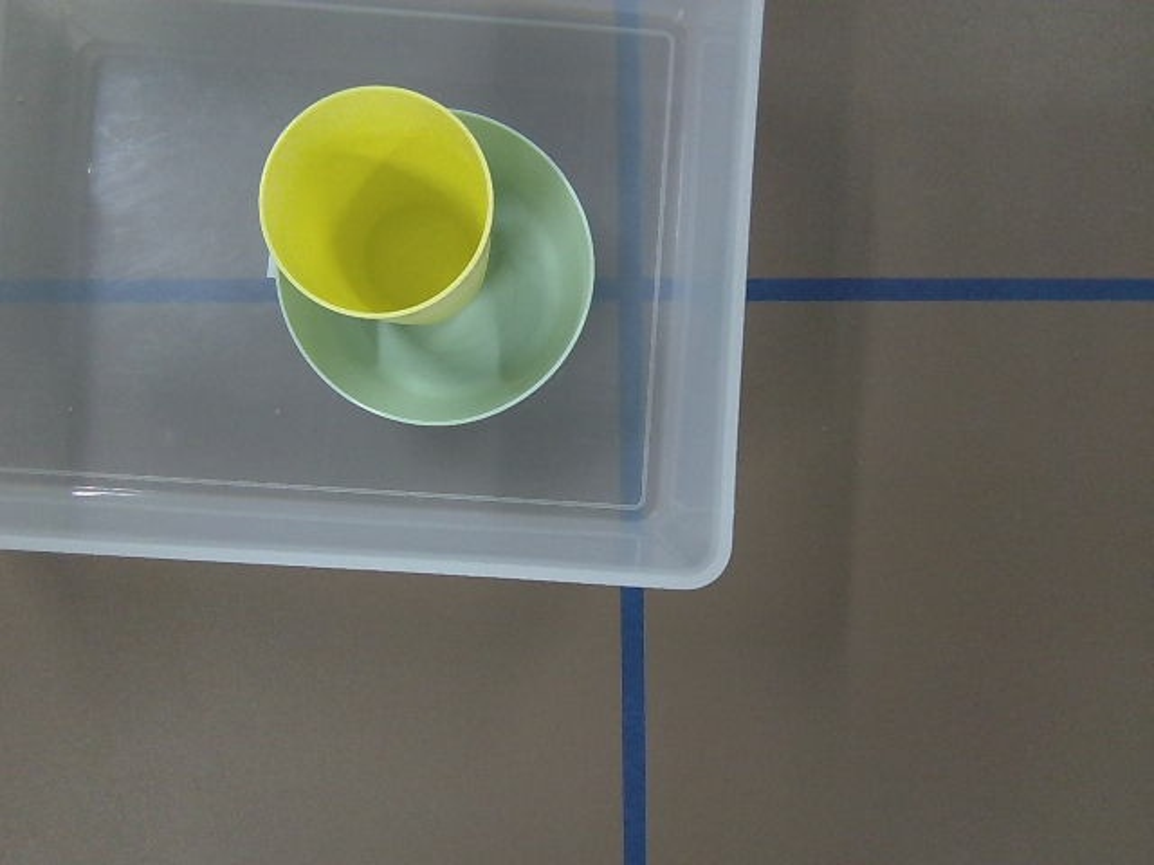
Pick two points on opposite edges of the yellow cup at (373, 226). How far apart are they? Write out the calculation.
Actual size ≈ 8.7 cm
Endpoints: (362, 316), (391, 88)
Apparent size = √((391 - 362)² + (316 - 88)²) = 230 px
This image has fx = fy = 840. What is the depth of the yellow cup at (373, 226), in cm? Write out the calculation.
Distance from the camera = focal length × actual size / apparent size = 840 × 8.7 / 230 = 31.8 cm
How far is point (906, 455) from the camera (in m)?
0.37
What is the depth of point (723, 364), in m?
0.28
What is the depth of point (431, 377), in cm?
35.7
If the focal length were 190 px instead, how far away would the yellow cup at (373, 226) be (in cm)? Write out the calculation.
Distance from the camera = focal length × actual size / apparent size = 190 × 8.7 / 230 = 7.2 cm
